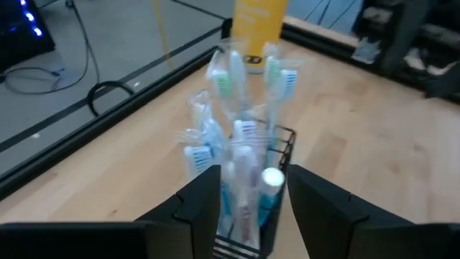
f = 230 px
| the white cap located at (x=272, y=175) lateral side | right |
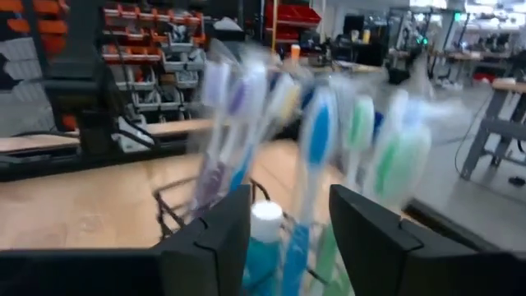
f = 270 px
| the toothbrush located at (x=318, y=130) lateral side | right |
